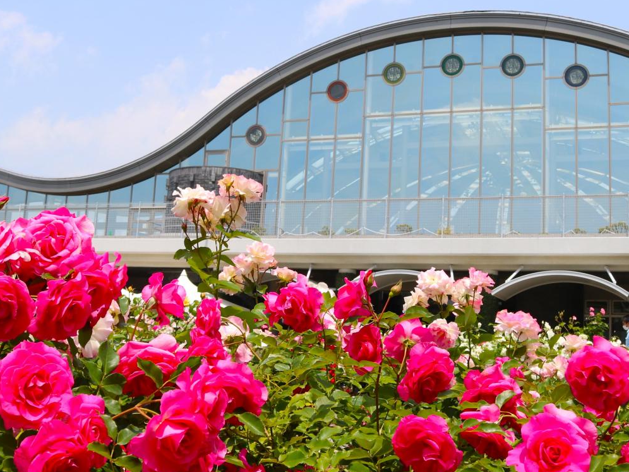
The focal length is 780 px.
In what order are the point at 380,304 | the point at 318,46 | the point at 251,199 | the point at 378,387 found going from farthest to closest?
the point at 318,46, the point at 380,304, the point at 251,199, the point at 378,387

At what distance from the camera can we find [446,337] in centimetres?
274

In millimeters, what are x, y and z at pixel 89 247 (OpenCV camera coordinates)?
(-498, 24, 1736)

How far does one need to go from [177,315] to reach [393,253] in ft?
54.9

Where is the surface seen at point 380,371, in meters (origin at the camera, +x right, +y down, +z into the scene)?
(0.18, 0.37, 2.14)

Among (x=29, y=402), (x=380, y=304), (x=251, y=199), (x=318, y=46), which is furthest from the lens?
(x=318, y=46)

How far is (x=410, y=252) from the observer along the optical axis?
18654 mm

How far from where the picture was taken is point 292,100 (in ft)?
86.4

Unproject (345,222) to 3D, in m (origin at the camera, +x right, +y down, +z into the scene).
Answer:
(0.83, -0.35, 20.47)

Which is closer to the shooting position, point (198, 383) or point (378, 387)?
point (198, 383)

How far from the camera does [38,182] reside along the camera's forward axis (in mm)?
29573

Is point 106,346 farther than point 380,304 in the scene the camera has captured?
No

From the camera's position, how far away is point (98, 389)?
171 centimetres

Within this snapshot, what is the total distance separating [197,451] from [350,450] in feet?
1.85

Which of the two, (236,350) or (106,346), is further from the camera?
(236,350)

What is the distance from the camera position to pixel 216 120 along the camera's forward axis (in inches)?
1053

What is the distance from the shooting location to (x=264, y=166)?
26.0 meters

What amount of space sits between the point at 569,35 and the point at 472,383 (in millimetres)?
23664

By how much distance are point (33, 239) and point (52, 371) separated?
0.31m

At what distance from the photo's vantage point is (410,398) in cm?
212

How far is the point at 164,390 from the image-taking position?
1.77 meters

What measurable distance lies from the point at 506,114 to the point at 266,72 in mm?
8133

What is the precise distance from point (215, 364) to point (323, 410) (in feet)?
1.18
